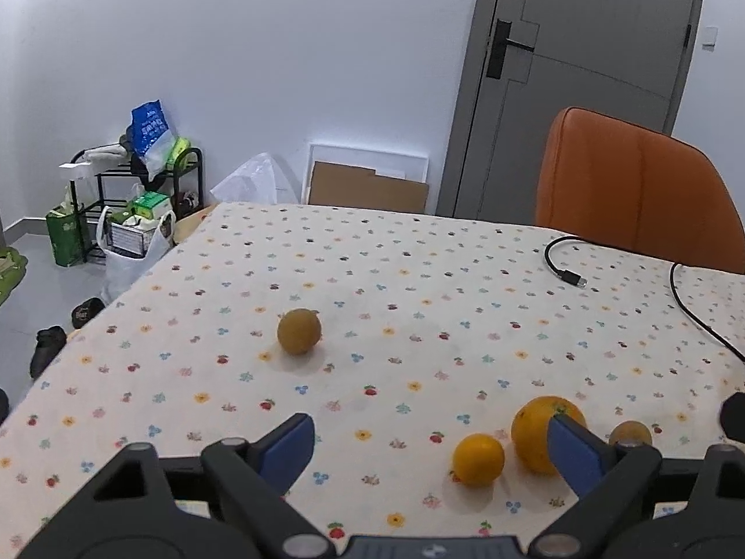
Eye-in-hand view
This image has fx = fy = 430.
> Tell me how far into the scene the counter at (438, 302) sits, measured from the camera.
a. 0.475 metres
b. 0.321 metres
b
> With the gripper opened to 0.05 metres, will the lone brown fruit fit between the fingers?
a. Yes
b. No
a
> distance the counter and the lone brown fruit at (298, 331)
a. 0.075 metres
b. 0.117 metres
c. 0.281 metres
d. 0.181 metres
b
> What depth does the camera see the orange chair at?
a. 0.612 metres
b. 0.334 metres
a
